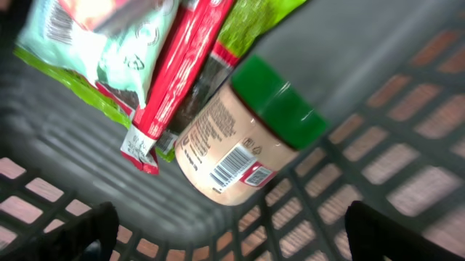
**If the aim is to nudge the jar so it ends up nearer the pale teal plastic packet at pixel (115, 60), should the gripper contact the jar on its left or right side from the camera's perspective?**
Right.

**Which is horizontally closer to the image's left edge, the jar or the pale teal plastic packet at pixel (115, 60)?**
The pale teal plastic packet.

